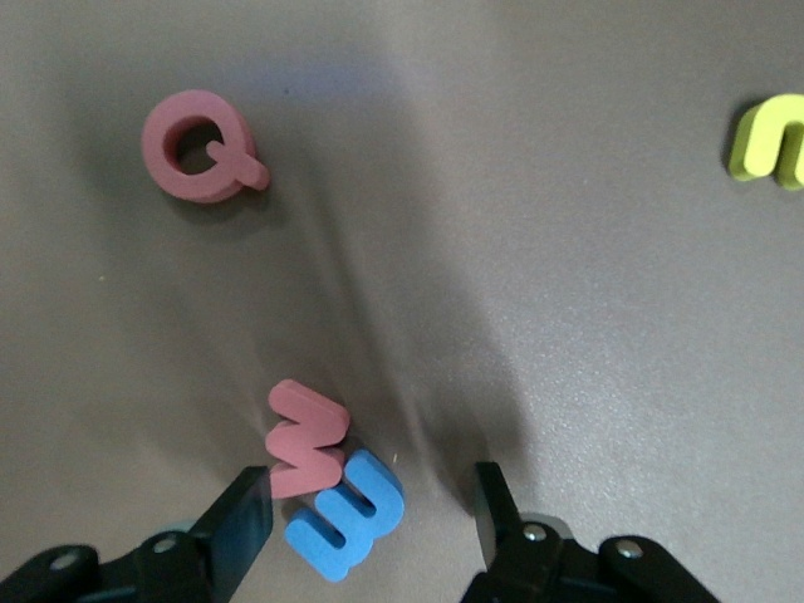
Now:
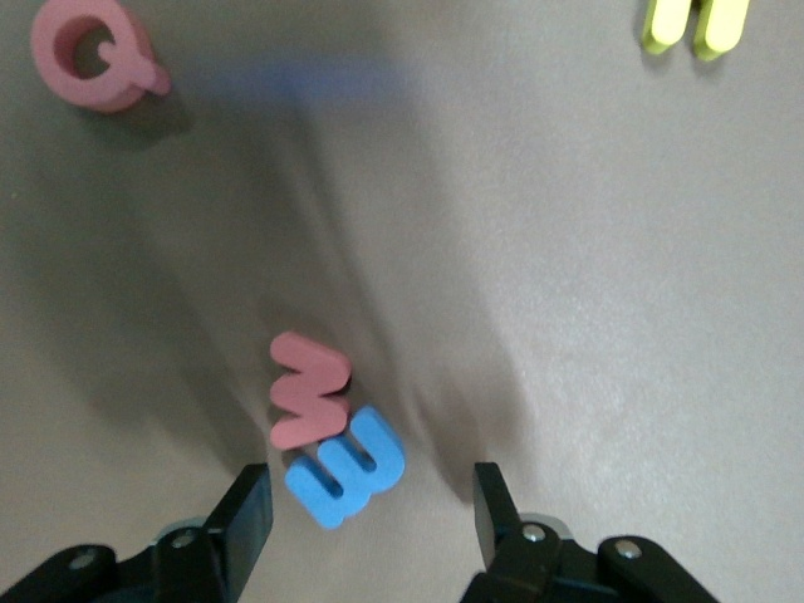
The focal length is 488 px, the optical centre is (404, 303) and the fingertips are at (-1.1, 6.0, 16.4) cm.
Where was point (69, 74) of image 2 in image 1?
[175, 169]
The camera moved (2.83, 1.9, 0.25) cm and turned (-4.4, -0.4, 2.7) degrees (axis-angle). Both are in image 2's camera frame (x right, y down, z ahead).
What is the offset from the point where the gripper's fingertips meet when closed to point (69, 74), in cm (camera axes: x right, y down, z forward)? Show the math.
Match in image 1: (175, 169)
Lens distortion: small
Corrected for the turn = (175, 169) rotated by (4.4, 0.4, -2.7) degrees = (167, 140)
Shift in x = 167 - 69 = 98 px
Pixels from centre = 167 - 404 = -237 px
Depth = (focal length * move right - pixels from centre * move ahead) / shift = (488 * 2.83 - (-237) * 0.25) / 98 = (1381.04 - (-59.25)) / 98 = 1440.29 / 98 = 14.7 cm
Right of the camera = (x - centre x) * depth / focal length = (69 - 404) * 14.7 / 488 = -10.1 cm
Down from the camera = (y - centre y) * depth / focal length = (74 - 303) * 14.7 / 488 = -6.9 cm
From the fingertips = (right, down, depth) - fingertips = (-10.1, -6.9, 14.7) - (-1.1, 6.0, 16.4) = (-9.0, -12.9, -1.7) cm
Between the fingers? no
